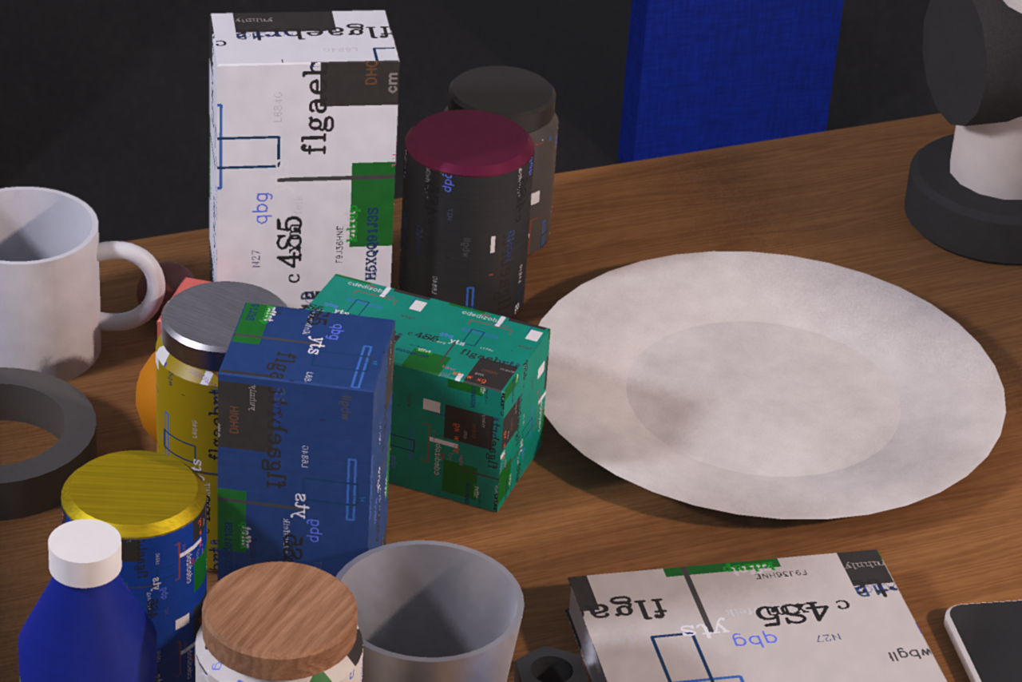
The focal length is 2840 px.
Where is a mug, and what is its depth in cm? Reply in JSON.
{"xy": [62, 286], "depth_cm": 154.7}
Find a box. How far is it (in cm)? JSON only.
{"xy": [302, 149], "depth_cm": 155.5}
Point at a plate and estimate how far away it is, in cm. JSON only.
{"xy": [769, 385], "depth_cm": 161.2}
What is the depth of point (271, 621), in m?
1.185
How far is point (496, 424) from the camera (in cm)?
147.2
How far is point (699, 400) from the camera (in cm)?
159.5
